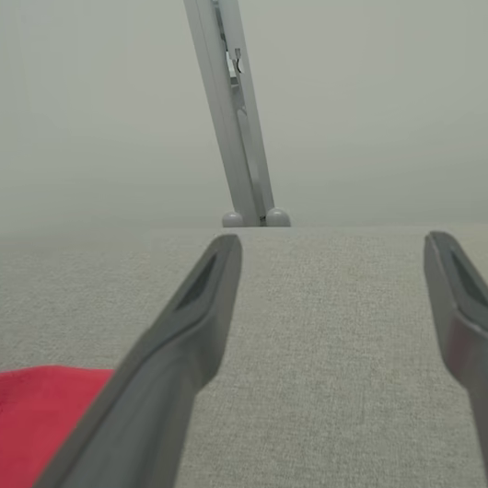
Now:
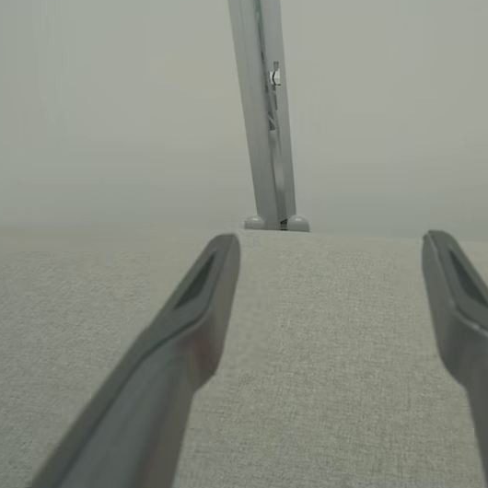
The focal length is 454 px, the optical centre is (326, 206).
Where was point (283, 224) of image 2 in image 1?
[262, 219]
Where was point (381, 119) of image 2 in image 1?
[353, 101]
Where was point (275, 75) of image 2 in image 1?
[238, 62]
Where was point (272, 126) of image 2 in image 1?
[240, 117]
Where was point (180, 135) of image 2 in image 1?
[147, 133]
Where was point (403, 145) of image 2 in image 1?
[378, 127]
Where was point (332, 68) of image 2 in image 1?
[297, 51]
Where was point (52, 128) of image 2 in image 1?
[17, 135]
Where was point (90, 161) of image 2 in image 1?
[59, 167]
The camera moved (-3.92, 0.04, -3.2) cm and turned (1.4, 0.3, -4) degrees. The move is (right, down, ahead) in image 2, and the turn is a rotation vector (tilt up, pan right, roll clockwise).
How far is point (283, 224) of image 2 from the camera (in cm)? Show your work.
In image 1: (262, 219)
Lens distortion: small
With the camera's turn undone = (262, 219) rotated by (-1.4, -0.3, 4) degrees = (258, 226)
Parallax in x = 258 - 283 = -25 px
Pixels from centre = 258 - 326 = -68 px
Depth = (focal length × move right - pixels from centre × move ahead) / parallax = (454 × (-3.92) - (-68) × (-3.2)) / (-25) = (-1779.68 - 217.6) / (-25) = -1997.28 / (-25) = 79.9 cm
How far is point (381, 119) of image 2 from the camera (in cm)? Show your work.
In image 1: (353, 101)
Lens distortion: small
With the camera's turn undone = (353, 101) rotated by (-1.4, -0.3, 4) degrees = (357, 115)
Parallax in x = 357 - 381 = -24 px
Pixels from centre = 357 - 326 = 31 px
Depth = (focal length × move right - pixels from centre × move ahead) / parallax = (454 × (-3.92) - 31 × (-3.2)) / (-24) = (-1779.68 - (-99.2)) / (-24) = -1680.48 / (-24) = 70.0 cm
